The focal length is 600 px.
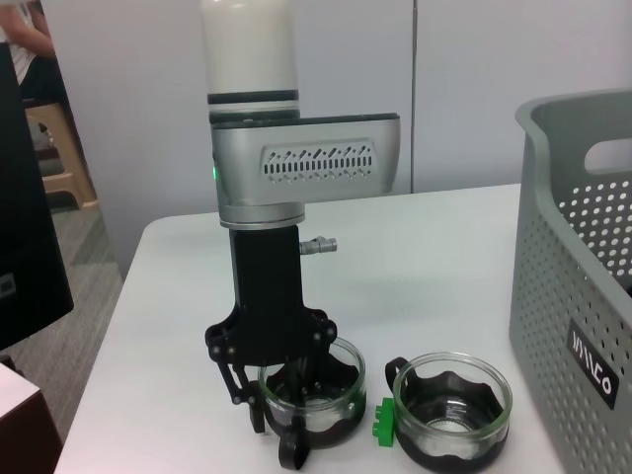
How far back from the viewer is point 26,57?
6.912 ft

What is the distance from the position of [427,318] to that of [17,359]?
1.48 metres

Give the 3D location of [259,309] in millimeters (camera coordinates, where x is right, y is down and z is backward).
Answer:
(-38, 41, -358)

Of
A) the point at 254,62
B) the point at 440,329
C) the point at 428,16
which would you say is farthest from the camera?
the point at 428,16

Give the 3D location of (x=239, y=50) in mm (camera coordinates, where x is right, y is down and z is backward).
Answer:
(-43, -98, -312)

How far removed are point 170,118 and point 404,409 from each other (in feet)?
1.49

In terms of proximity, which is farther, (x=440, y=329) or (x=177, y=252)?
(x=177, y=252)

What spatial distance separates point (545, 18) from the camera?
0.65m

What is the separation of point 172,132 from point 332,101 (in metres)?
0.19

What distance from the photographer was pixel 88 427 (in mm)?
446

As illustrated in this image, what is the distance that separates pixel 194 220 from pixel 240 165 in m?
0.39

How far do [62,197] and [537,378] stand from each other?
230.5cm

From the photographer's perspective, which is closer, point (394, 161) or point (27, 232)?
point (394, 161)

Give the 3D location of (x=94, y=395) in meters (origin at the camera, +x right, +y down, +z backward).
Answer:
(-0.179, 0.122, -0.474)

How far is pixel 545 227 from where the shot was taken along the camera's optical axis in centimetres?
37.4

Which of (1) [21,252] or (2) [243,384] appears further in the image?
(1) [21,252]

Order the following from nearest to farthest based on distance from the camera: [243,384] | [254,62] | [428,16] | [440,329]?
[254,62] → [243,384] → [440,329] → [428,16]

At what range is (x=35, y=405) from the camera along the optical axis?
773mm

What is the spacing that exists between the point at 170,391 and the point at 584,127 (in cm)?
36.7

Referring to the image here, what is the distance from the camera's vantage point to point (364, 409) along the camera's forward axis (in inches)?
16.78

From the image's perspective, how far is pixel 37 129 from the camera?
2.52 metres

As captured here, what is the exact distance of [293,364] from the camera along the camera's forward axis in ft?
1.27

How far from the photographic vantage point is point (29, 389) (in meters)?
0.78
